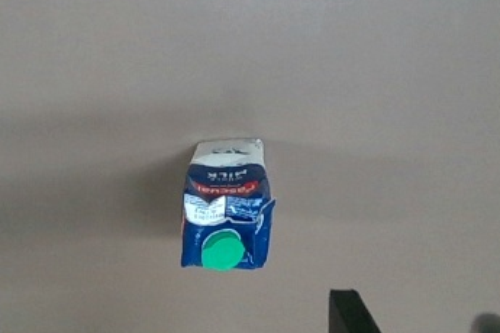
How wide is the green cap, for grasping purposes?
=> 3 centimeters
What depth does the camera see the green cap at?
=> 45 centimeters
